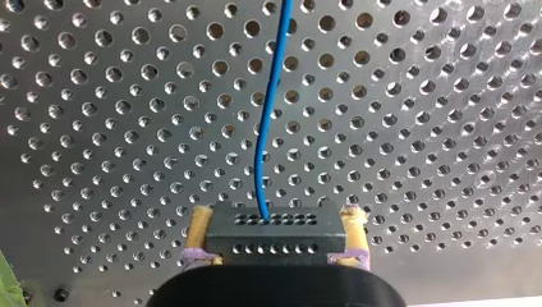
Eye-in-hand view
[request] What is the depth value of the surface at (59, 149) in m? Format: JSON
[reply] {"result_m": 0.241}
[request] How much distance separates the camera from the surface at (417, 108) in m? Format: JSON
[reply] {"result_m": 0.234}
[request] Say whether the surface at (210, 170) is located less than 0.3 meters from the camera that shot this. Format: JSON
[reply] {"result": true}
[request] Tell me the distance between the surface at (505, 47) and the surface at (133, 177). I need it in m. Format: JSON
[reply] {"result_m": 0.239}
[request] I'm wondering how far the surface at (417, 108) is from the surface at (387, 62). I need it in m. Format: JSON
[reply] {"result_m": 0.036}
[request] Work out how far the surface at (133, 177) is from the camera's viewpoint. I need it in m. Format: JSON
[reply] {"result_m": 0.256}
